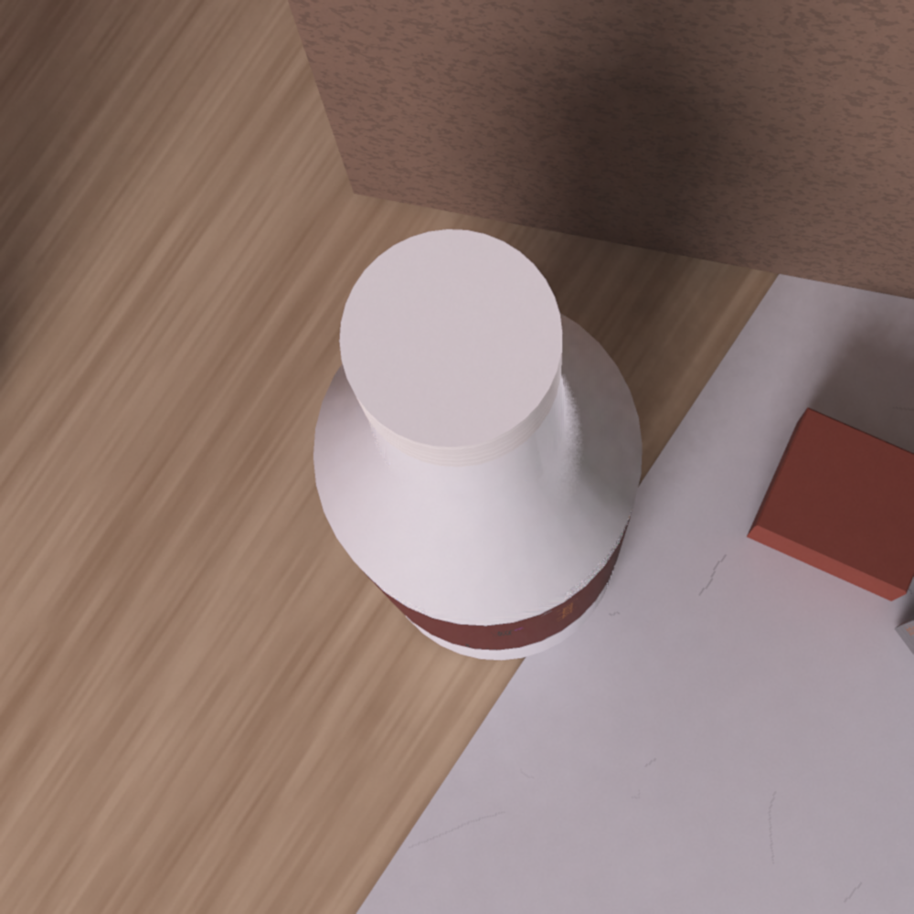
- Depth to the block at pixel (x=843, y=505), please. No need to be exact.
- I'd estimate 462 mm.
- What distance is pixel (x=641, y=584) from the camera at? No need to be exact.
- It's 482 mm away.
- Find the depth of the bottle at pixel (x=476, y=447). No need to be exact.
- It's about 258 mm away.
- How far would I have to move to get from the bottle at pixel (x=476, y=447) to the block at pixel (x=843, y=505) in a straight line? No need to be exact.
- Approximately 223 mm.
